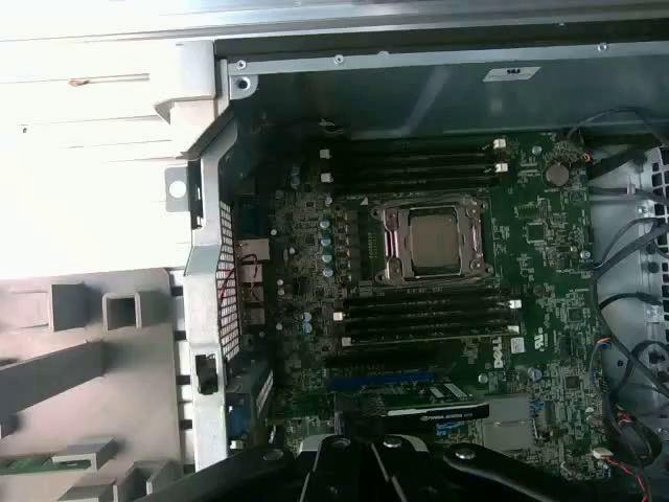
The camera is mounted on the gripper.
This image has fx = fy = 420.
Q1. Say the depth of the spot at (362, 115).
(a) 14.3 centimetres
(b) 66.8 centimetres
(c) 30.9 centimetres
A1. c

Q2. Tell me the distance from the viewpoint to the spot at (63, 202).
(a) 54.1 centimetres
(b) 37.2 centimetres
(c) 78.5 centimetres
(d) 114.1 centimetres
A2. b

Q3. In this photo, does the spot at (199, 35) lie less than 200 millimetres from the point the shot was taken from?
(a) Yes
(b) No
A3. b

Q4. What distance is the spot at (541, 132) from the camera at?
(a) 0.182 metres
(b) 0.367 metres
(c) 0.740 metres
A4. b

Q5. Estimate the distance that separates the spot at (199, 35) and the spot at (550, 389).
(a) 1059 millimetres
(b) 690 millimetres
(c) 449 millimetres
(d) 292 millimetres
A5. c

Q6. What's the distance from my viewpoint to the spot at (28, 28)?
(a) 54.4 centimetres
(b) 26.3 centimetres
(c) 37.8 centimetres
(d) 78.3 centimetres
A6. c

